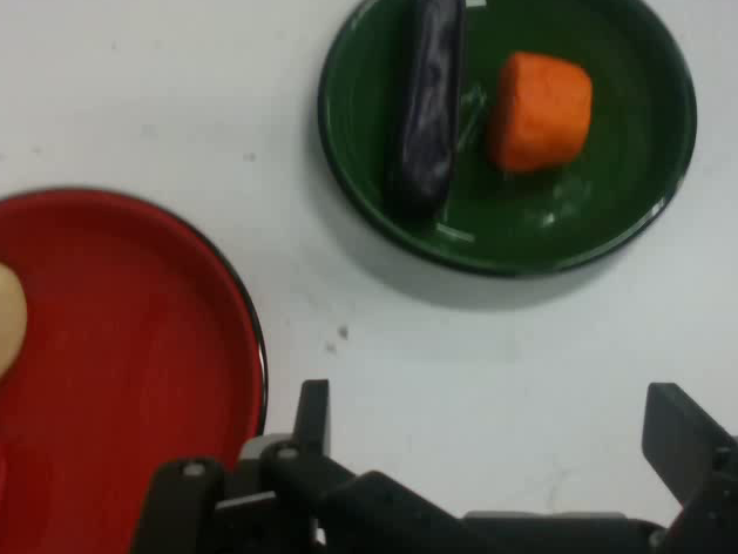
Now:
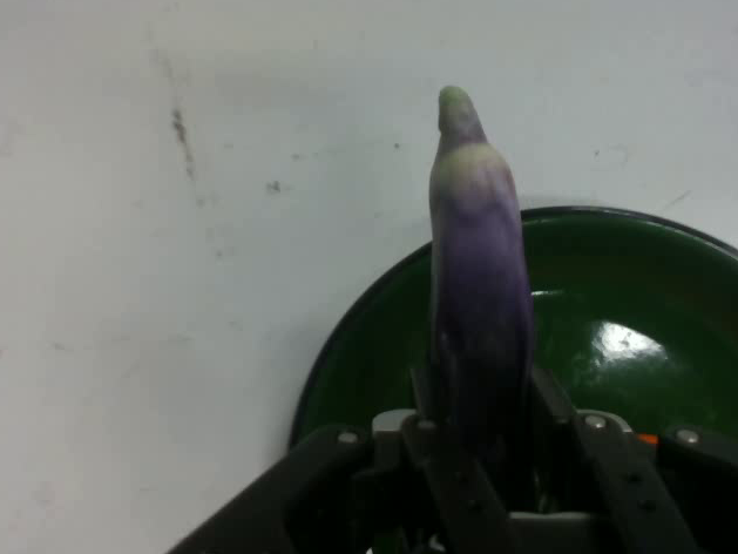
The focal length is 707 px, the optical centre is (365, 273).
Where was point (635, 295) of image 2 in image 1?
[536, 11]
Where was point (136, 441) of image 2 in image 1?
[211, 101]
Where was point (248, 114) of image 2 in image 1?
out of view
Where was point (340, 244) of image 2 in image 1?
out of view
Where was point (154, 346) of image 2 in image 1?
[221, 46]
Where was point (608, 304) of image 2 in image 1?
[519, 18]
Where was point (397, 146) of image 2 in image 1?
out of view
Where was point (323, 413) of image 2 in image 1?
[337, 71]
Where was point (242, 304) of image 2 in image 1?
[281, 23]
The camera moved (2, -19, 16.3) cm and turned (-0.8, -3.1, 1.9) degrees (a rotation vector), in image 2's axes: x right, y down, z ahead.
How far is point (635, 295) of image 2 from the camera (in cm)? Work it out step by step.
Same point in image 1: (536, 11)
Lens distortion: small
With the camera's turn undone = (536, 11) rotated by (0.8, 3.1, -1.9) degrees = (569, -10)
Shift in y = -10 - 295 = -305 px
Pixels from centre = -10 - 273 = -283 px
Depth = (focal length * move down - pixels from centre * move ahead) / shift = (707 * (-19) - (-283) * 16.3) / (-305) = (-13433 - (-4612.9)) / (-305) = -8820.1 / (-305) = 28.9 cm
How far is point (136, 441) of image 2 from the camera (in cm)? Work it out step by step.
Same point in image 1: (211, 101)
Lens distortion: small
With the camera's turn undone = (211, 101) rotated by (0.8, 3.1, -1.9) degrees = (244, 97)
Shift in y = 97 - 441 = -344 px
Pixels from centre = 97 - 273 = -176 px
Depth = (focal length * move down - pixels from centre * move ahead) / shift = (707 * (-19) - (-176) * 16.3) / (-344) = (-13433 - (-2868.8)) / (-344) = -10564.2 / (-344) = 30.7 cm
